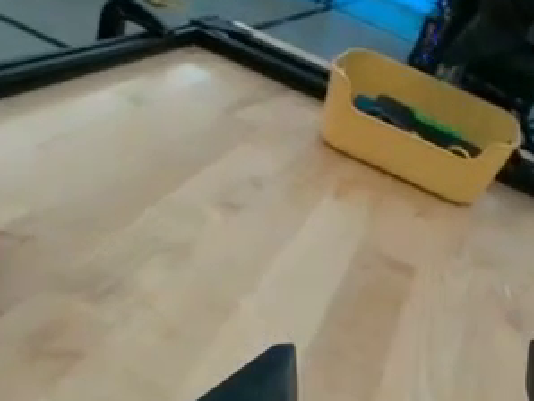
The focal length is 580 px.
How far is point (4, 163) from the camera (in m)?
0.38
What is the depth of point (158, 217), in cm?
39.2
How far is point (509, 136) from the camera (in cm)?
63.6
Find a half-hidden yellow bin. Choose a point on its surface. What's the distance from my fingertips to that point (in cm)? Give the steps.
Where the fingertips would meet: pixel (409, 359), depth: about 11.0 cm
Half-hidden yellow bin: pixel (370, 74), depth: about 66.4 cm
Ahead = object depth - fingertip depth = 66.4 - 11.0 = 55.4 cm
Right of the fingertips: about 0.6 cm
Down from the fingertips: about -23.0 cm
Distance = sqrt(ahead^2 + right^2 + down^2) = sqrt(55.4^2 + 0.6^2 + (-23.0)^2) = 60.0 cm
